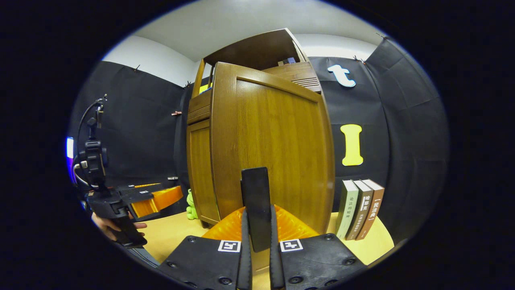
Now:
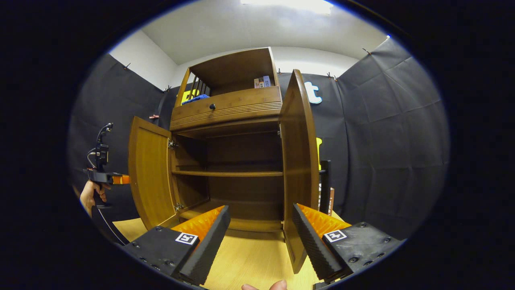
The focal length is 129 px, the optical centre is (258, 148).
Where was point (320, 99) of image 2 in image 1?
[353, 82]
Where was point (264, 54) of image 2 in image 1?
[282, 35]
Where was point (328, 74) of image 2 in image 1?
[354, 57]
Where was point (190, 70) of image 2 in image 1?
[204, 61]
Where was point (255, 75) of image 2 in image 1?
[277, 57]
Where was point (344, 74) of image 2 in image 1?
[371, 57]
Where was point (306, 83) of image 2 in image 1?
[335, 67]
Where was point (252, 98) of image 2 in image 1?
[279, 77]
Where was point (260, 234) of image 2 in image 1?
hidden
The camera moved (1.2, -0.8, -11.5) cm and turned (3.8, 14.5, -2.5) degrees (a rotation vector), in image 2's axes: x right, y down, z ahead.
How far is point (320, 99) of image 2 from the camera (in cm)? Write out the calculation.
Same point in image 1: (353, 82)
Lens distortion: too large to triangulate
Estimated depth ≈ 102.5 cm
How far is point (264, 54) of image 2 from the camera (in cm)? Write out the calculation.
Same point in image 1: (282, 35)
Lens distortion: too large to triangulate
Estimated depth ≈ 61.1 cm
